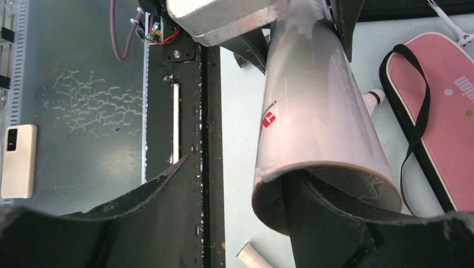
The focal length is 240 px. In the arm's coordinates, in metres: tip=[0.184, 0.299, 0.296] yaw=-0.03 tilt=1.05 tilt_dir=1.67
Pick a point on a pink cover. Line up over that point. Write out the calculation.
Pink cover: at (445, 61)
Going straight down, the gripper lands at: (273, 165)
Error right in the picture ≈ 0.260 m
Error up in the picture ≈ 0.152 m
Picture right, in the arm's axes = (cos(yaw), sin(yaw)) = (cos(-0.03), sin(-0.03)) = (1.000, -0.030)
Picture up, in the arm's axes = (-sin(yaw), cos(yaw)) = (0.030, 1.000)
Move = error right × picture right + error up × picture up = 0.260 × (1.000, -0.030) + 0.152 × (0.030, 1.000) = (0.265, 0.144) m
Target = tip + move = (0.184, 0.299) + (0.265, 0.144) = (0.449, 0.443) m
Length of the move = √(0.265² + 0.144²) = 0.302 m
Lined up before moving (within 0.02 m)? 0.302 ≥ 0.02, so no
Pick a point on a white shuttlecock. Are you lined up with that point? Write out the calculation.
White shuttlecock: at (249, 256)
Going straight down, the gripper lands at: (273, 165)
Error right in the picture ≈ -0.040 m
Error up in the picture ≈ -0.148 m
Picture right, in the arm's axes = (cos(yaw), sin(yaw)) = (cos(-0.03), sin(-0.03)) = (1.000, -0.030)
Picture up, in the arm's axes = (-sin(yaw), cos(yaw)) = (0.030, 1.000)
Move = error right × picture right + error up × picture up = -0.040 × (1.000, -0.030) + (-0.148) × (0.030, 1.000) = (-0.044, -0.147) m
Target = tip + move = (0.184, 0.299) + (-0.044, -0.147) = (0.140, 0.152) m
Length of the move = √((-0.044)² + (-0.147)²) = 0.153 m
Lined up (within 0.02 m)? 0.153 ≥ 0.02, so no
